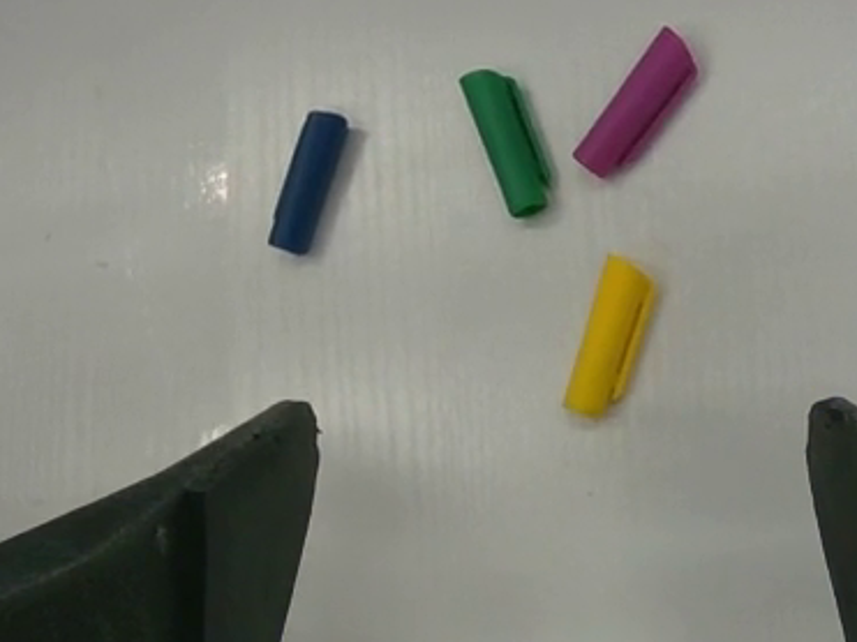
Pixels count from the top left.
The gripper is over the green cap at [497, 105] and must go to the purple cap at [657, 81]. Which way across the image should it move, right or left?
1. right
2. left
1
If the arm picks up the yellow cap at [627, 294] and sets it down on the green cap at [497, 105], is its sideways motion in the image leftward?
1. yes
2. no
1
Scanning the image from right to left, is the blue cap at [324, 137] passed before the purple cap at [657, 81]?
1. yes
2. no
2
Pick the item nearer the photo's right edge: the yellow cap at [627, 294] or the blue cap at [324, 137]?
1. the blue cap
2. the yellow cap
2
